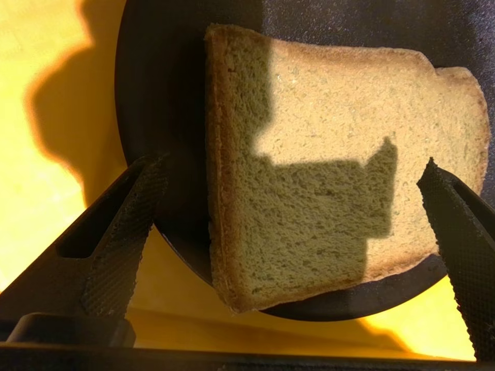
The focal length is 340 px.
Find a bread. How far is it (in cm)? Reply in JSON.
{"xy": [333, 117], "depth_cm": 13.8}
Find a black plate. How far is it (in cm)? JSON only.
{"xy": [475, 34], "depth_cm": 15.8}
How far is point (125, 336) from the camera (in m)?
0.06
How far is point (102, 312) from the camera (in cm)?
7.6
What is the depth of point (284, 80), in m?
0.13
